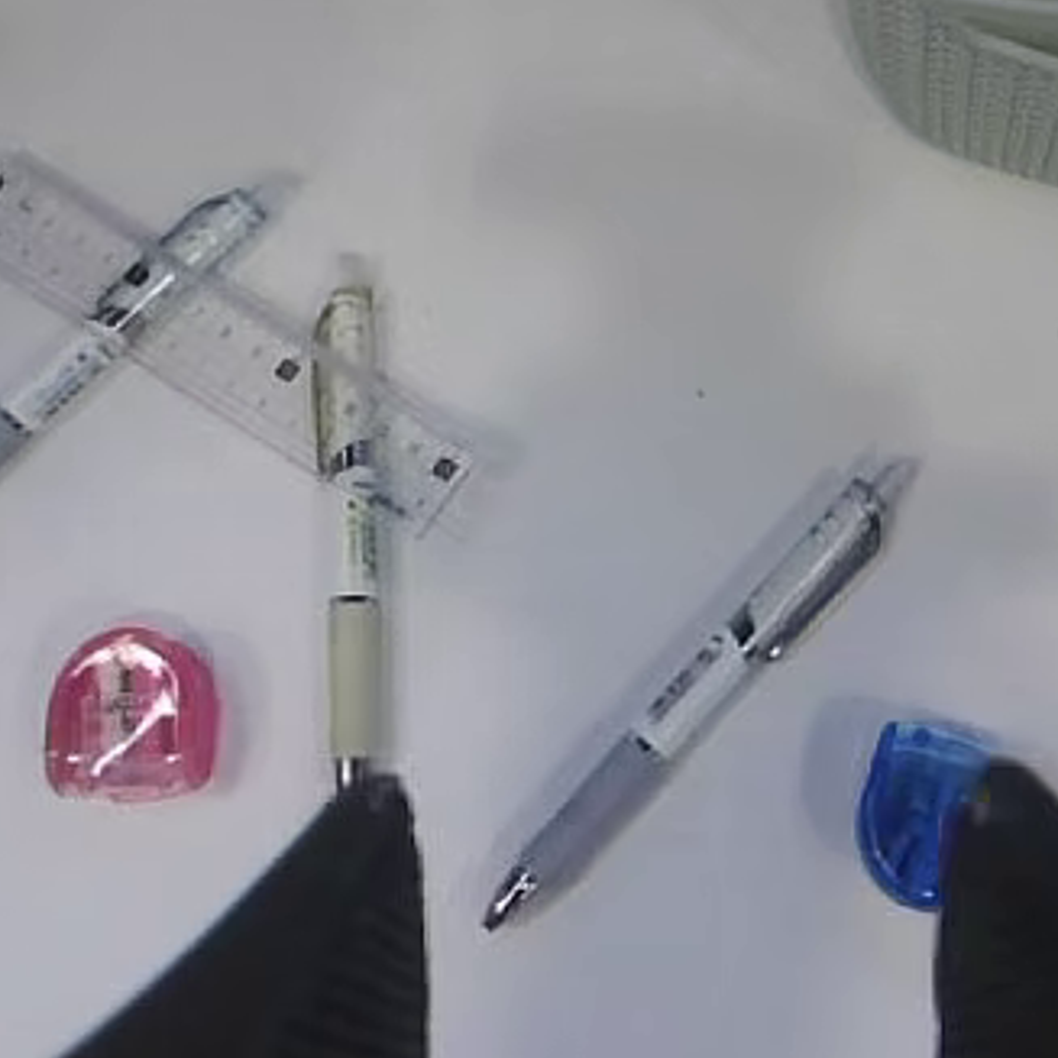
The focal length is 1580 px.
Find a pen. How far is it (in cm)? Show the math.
Pixel: (842, 541)
Endpoints: (489, 929), (912, 465)
Size in the image = sqrt((912 - 489)**2 + (929 - 465)**2) = 628 px
Physical size ~ 15.2 cm
Depth = focal length * physical size / size in the image = 1580 * 15.2 / 628 = 38.2 cm
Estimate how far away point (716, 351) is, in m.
0.414
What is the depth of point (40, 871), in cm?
38.7
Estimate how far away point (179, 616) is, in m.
0.403
